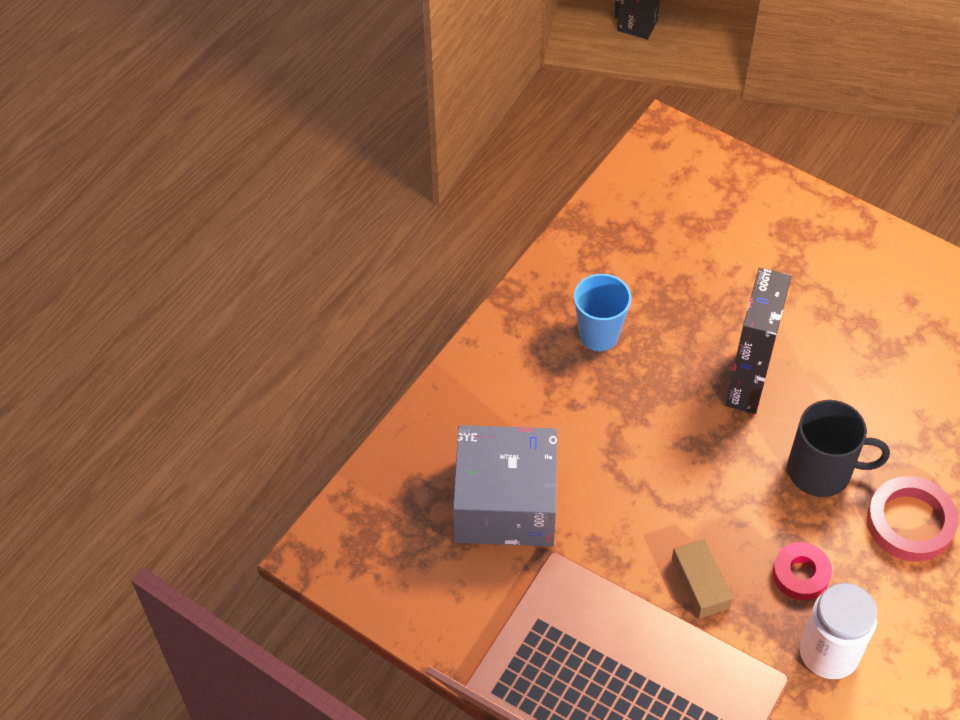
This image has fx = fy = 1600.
Between pixel (755,418) and the jar @ (838,630), which is at greater depth?
Pixel (755,418).
Between pixel (678,719) and pixel (663,175), which is at greater depth?
Pixel (663,175).
Between pixel (891,123) and the box @ (702,578), which is at greater depth?
Pixel (891,123).
Quick check: how far is the box @ (702,578) from the jar @ (838,630)? Answer in m. No need to be exact.
Around 0.2 m.
How far from the camera would you say pixel (738,675) is? Answer in m. No need to be exact.
Around 1.9 m.
How far away from the viewer does pixel (939,487) sit? Answer in m. No need to be exact.
Around 2.0 m.
Can you tell if pixel (816,458) is more than 0.9 m away from the camera?
Yes.
